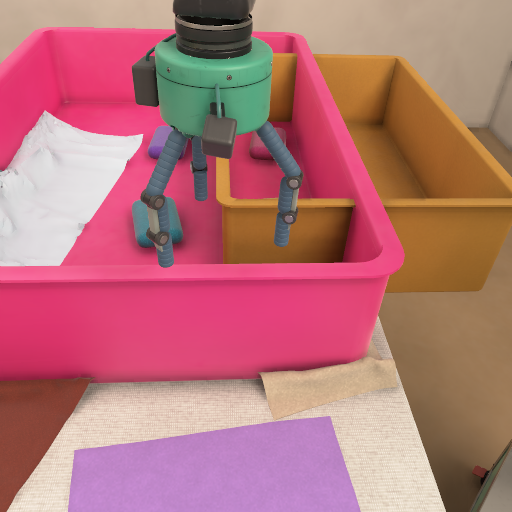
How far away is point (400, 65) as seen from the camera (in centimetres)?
127.1

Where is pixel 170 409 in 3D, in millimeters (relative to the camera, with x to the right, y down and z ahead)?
(-120, 216, 686)

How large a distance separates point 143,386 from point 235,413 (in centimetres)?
14.2

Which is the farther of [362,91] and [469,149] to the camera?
[362,91]

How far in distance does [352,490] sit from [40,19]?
2.912 m

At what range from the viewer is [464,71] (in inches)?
118.24

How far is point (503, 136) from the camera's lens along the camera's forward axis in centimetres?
307.3

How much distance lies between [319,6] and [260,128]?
2629mm

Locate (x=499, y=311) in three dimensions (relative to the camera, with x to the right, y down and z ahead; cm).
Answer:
(96.0, 21.9, 192.4)

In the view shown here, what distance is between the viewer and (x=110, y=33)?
1.320m

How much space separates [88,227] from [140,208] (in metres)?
0.111

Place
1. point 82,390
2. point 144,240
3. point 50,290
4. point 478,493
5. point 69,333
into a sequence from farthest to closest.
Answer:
point 478,493
point 144,240
point 82,390
point 69,333
point 50,290

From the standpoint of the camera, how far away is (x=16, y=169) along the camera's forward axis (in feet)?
3.411

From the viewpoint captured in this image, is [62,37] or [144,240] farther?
[62,37]

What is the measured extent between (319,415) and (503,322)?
4.827 ft

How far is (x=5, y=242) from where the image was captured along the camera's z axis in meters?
0.911

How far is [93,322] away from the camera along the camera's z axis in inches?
24.72

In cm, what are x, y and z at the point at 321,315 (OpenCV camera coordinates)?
(8.7, 7.9, 64.6)

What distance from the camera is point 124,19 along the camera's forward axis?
8.853 ft

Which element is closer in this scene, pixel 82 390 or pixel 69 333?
pixel 69 333

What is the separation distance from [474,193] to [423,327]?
1037mm

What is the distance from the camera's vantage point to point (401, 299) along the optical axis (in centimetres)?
195.5

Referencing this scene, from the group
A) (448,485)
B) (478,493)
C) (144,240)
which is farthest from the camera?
(448,485)
